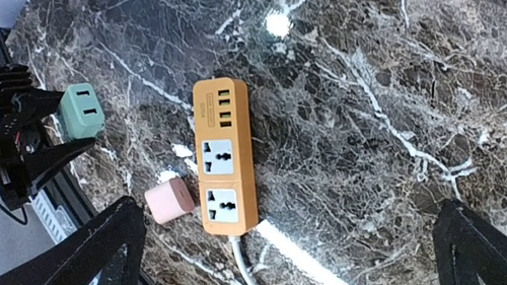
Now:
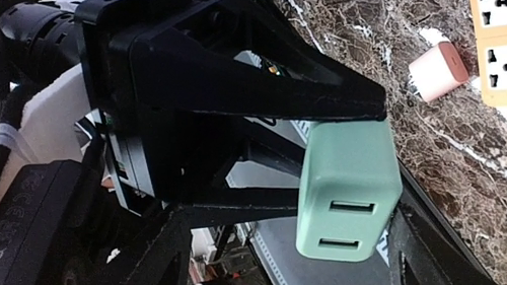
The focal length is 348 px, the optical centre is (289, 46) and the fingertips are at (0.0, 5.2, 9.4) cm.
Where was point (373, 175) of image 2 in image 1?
out of view
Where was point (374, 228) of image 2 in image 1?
out of view
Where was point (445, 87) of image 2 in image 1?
[174, 214]
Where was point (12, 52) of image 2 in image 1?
out of view
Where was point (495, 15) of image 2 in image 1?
[215, 165]
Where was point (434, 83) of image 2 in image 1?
[165, 210]
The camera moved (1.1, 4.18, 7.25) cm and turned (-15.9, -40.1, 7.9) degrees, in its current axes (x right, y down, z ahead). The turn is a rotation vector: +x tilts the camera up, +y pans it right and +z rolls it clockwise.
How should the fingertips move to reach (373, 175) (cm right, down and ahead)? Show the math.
Same point in image 1: out of view, so can't triangulate
Estimated depth ≈ 8.8 cm
Right of the camera ≈ 2.3 cm
Down from the camera ≈ 3.5 cm
Offset = (right, down, depth) - fingertips = (2.3, 3.5, 8.8) - (0.0, 5.2, 9.4) = (2.3, -1.7, -0.6) cm
Between the fingers? maybe
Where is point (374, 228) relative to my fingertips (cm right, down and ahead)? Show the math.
Same point in image 1: out of view, so can't triangulate
Estimated depth ≈ 9.2 cm
Right of the camera ≈ 2.5 cm
Down from the camera ≈ 5.4 cm
Offset = (right, down, depth) - fingertips = (2.5, 5.4, 9.2) - (0.0, 5.2, 9.4) = (2.5, 0.2, -0.2) cm
Between the fingers? maybe
